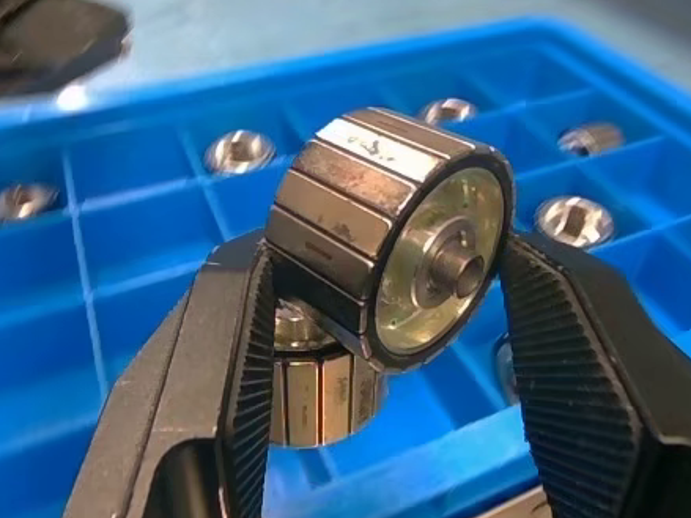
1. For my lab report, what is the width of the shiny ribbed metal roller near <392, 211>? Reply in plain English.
The physical width of the shiny ribbed metal roller near <392, 211> comes out to 36 mm.
